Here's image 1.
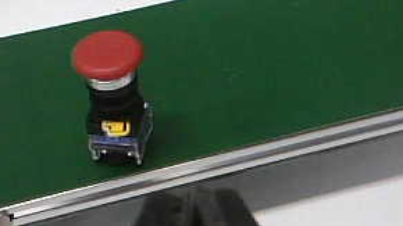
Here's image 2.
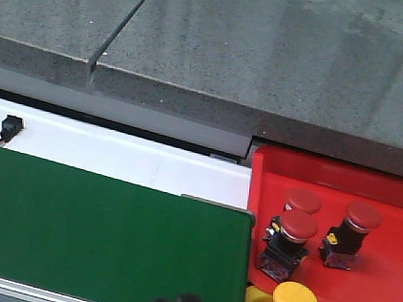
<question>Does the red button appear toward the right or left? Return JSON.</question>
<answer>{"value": "right"}</answer>
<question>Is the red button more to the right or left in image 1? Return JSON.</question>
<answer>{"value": "left"}</answer>
